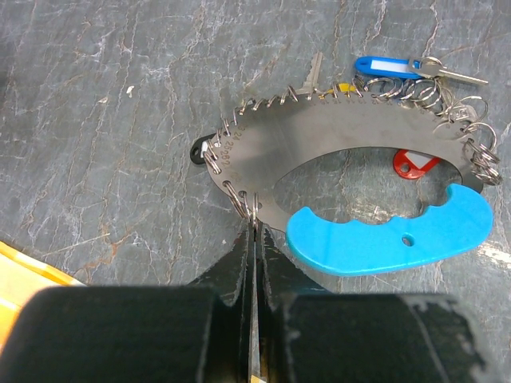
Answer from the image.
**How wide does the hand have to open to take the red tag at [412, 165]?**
The red tag at [412, 165]: about 2.3cm.

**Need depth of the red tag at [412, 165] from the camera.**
20.4cm from the camera.

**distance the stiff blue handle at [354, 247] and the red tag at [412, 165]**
Somewhere around 9.4cm.

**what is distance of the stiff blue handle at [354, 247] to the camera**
That's 14.2cm.

